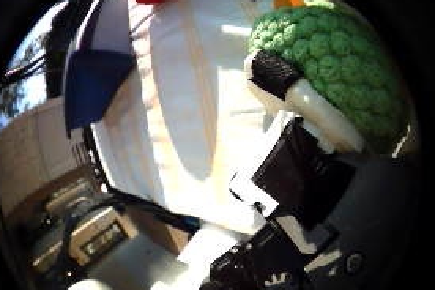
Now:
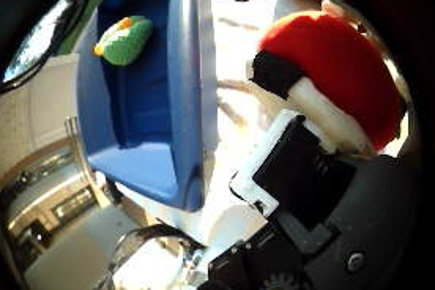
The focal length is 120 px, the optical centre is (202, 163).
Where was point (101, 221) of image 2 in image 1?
[131, 252]
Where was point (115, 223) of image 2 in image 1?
[145, 251]
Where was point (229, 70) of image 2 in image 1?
[136, 21]
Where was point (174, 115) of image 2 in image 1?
moved
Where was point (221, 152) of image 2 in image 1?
[141, 62]
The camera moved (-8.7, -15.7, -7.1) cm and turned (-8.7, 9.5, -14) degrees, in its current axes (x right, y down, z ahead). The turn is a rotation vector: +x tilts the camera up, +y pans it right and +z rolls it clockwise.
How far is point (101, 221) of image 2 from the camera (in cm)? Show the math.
Match in image 1: (131, 252)
Lens distortion: too large to triangulate
Depth ~ 275.8 cm
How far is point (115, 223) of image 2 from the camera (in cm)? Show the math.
Match in image 1: (145, 251)
Lens distortion: too large to triangulate
Depth ~ 285.9 cm
